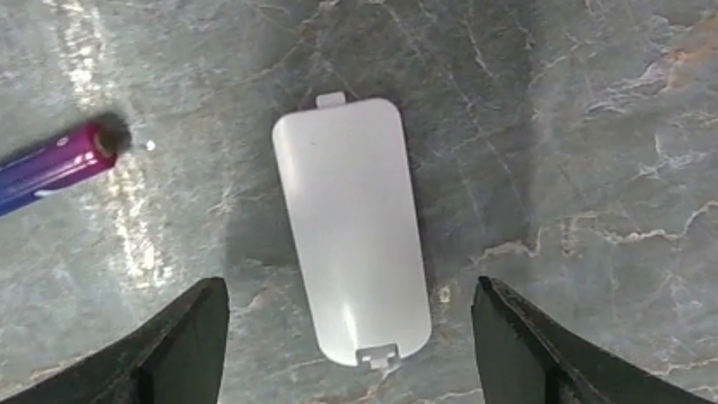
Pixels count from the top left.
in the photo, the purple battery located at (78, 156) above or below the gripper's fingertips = above
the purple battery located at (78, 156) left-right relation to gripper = left
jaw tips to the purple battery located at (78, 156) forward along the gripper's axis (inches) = 0.6
